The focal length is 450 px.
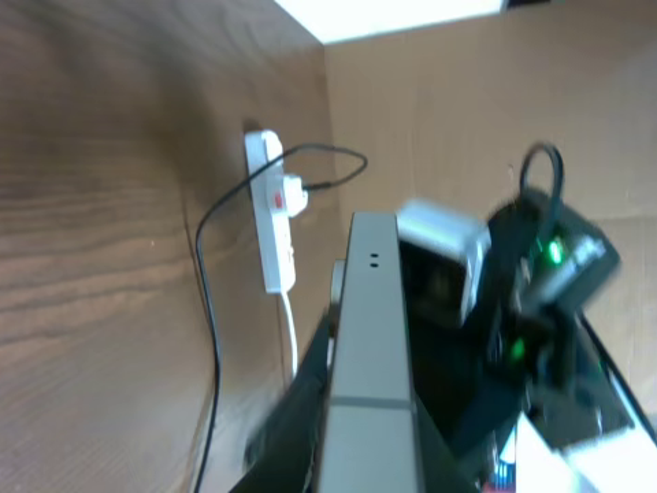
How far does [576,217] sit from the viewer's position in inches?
10.24

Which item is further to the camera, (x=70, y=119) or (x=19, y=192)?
(x=70, y=119)

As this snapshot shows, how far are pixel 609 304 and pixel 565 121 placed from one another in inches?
14.23

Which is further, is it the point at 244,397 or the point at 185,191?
the point at 244,397

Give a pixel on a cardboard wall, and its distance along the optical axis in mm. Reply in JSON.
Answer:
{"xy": [524, 110], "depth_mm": 818}

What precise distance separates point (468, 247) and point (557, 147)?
76.1 centimetres

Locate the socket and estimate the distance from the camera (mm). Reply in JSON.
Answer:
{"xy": [267, 206], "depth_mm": 555}

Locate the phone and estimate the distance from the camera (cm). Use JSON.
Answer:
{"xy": [470, 241], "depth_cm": 17.5}

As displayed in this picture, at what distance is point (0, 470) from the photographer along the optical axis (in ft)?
0.804

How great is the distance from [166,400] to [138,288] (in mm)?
100

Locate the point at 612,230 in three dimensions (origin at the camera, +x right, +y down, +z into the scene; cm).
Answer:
(53.5, -3.0, 80.7)

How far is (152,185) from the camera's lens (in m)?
0.379

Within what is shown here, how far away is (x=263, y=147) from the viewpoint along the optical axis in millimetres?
548

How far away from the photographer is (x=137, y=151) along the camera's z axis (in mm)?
365

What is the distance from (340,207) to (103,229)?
0.674 metres

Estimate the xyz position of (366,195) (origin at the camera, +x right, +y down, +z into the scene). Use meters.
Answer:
(0.081, -0.109, 0.944)

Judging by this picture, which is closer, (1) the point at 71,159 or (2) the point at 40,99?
(2) the point at 40,99

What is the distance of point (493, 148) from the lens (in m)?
0.847

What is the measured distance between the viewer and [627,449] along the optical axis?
0.888 feet

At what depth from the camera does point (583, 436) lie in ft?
0.866
